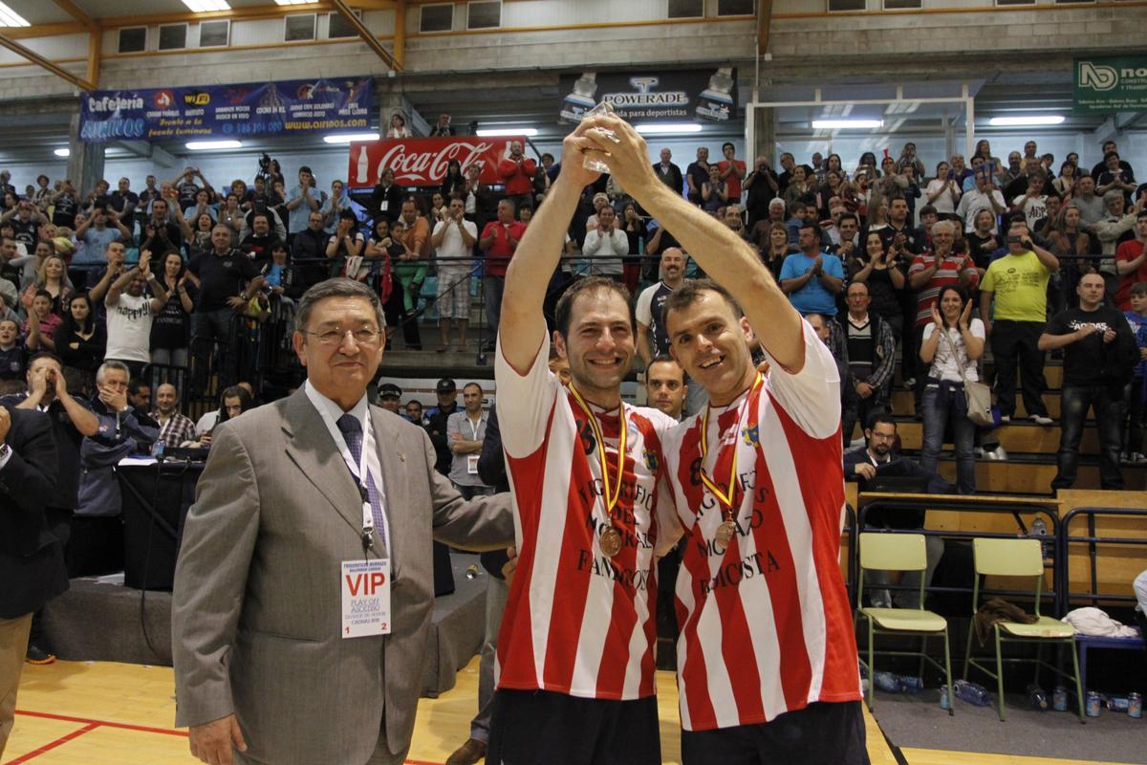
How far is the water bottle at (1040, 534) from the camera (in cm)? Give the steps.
Edge pixels: (1040, 516), (1045, 559)
True size ≈ 31.5 cm
Size in pixels = √((1045 - 1040)² + (559 - 516)²) = 43 px
Focal length ≈ 790 px
Distance from the camera = focal length · true size / size in pixels = 790 · 31.5 / 43 = 578.7 cm
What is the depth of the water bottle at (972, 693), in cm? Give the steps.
Edge pixels: (954, 685), (992, 701)
True size ≈ 27.8 cm
Size in pixels = √((992 - 954)² + (701 - 685)²) = 41 px
Distance from the camera = focal length · true size / size in pixels = 790 · 27.8 / 41 = 535.7 cm
